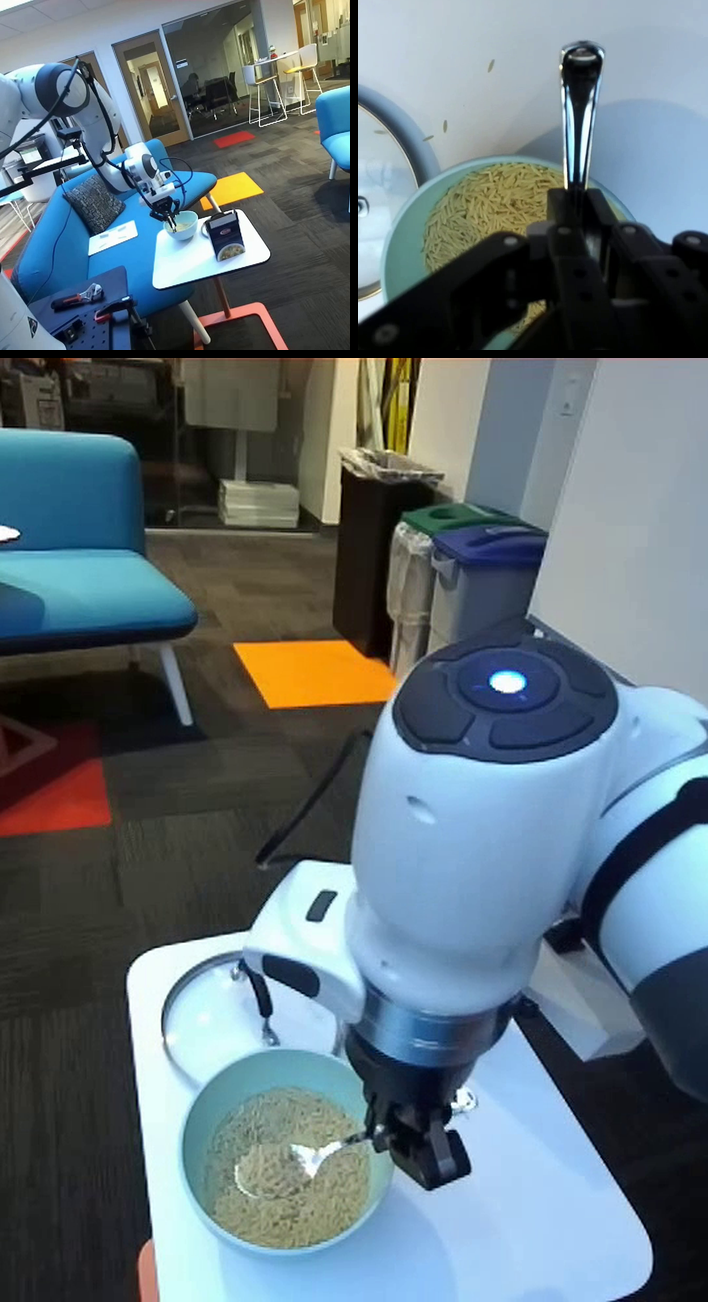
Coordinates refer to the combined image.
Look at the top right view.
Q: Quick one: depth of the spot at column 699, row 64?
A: approximately 24.8 cm
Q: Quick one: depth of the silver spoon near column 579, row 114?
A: approximately 15.8 cm
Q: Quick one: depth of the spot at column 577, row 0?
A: approximately 24.1 cm
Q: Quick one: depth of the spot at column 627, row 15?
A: approximately 24.3 cm
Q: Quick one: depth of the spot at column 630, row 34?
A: approximately 24.5 cm
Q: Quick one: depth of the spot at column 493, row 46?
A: approximately 25.0 cm
